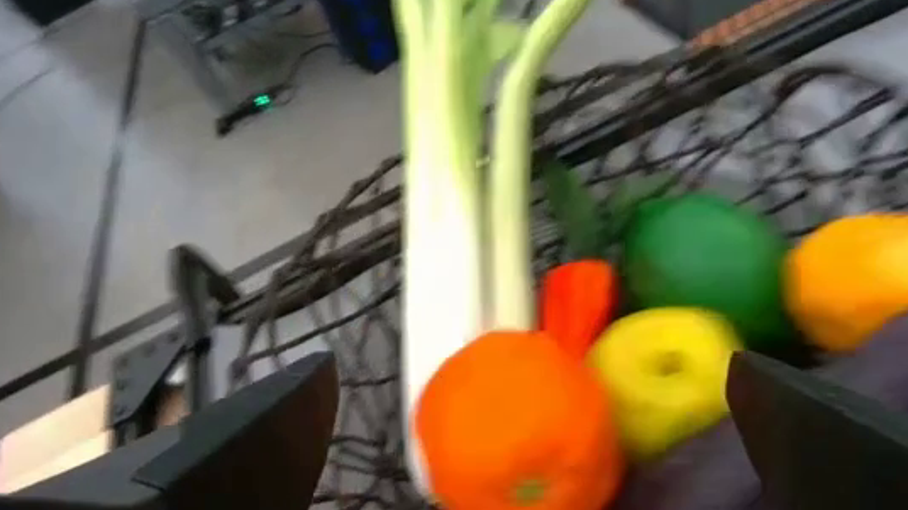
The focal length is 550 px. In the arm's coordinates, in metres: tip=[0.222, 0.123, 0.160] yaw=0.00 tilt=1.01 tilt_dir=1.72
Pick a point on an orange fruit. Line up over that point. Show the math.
Orange fruit: pixel (517, 436)
Spot straight below the gripper: (569, 480)
Error right in the image ≈ -0.012 m
Error up in the image ≈ 0.010 m
Image right, in the arm's axes = (cos(yaw), sin(yaw)) = (cos(0.00), sin(0.00)) = (1.000, 0.000)
Image up, in the arm's axes = (-sin(yaw), cos(yaw)) = (0.000, 1.000)
Move = error right * image right + error up * image up = -0.012 * (1.000, 0.000) + 0.010 * (0.000, 1.000) = (-0.012, 0.010) m
New position = tip + move = (0.222, 0.123) + (-0.012, 0.010) = (0.210, 0.133) m
Length of the move = sqrt((-0.012)^2 + 0.010^2) = 0.016 m
Lined up already (within 0.02 m)? 0.016 < 0.02, so yes
